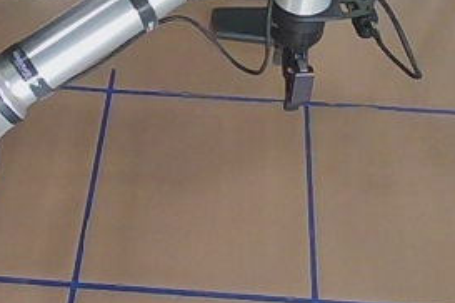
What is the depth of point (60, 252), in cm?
105.6
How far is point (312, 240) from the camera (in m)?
1.067
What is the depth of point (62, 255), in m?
1.052
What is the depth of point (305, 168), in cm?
115.2
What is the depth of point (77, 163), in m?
1.154
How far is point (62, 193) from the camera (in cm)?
112.1
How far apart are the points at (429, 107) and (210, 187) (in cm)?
47.6
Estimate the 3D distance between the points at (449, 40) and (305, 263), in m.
0.622
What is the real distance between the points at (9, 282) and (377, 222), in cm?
64.2
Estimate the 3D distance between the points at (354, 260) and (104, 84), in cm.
59.4
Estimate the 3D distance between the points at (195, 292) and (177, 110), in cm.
36.7
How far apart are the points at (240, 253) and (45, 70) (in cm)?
49.2
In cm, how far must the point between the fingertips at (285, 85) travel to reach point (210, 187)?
28.5
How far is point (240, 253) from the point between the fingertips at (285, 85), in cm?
31.4
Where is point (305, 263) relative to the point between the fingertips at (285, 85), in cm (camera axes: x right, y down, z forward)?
5.1, 29.7, 11.3
